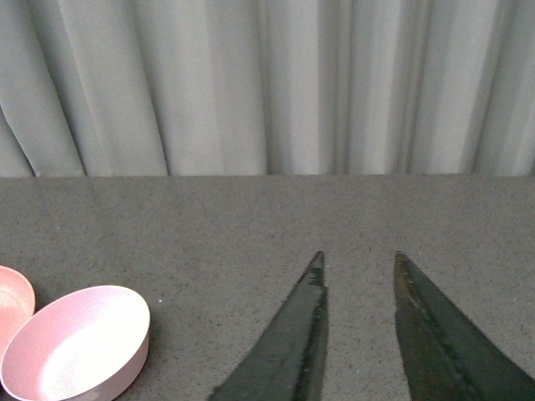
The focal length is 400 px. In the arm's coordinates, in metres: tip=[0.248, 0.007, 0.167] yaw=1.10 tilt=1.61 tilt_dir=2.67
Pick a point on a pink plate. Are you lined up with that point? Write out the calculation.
Pink plate: at (77, 353)
Going straight down, the gripper lands: below the picture
Offset right in the picture ≈ -0.254 m
Offset up in the picture ≈ 0.184 m
Picture right, in the arm's axes = (cos(yaw), sin(yaw)) = (cos(1.10), sin(1.10)) = (0.454, 0.891)
Picture up, in the arm's axes = (-sin(yaw), cos(yaw)) = (-0.891, 0.454)
Move = offset right × picture right + offset up × picture up = -0.254 × (0.454, 0.891) + 0.184 × (-0.891, 0.454) = (-0.279, -0.143) m
Goal = tip + move = (0.248, 0.007) + (-0.279, -0.143) = (-0.031, -0.136) m
Distance to move = √((-0.279)² + (-0.143)²) = 0.314 m
Lined up (within 0.02 m)? 0.314 ≥ 0.02, so no
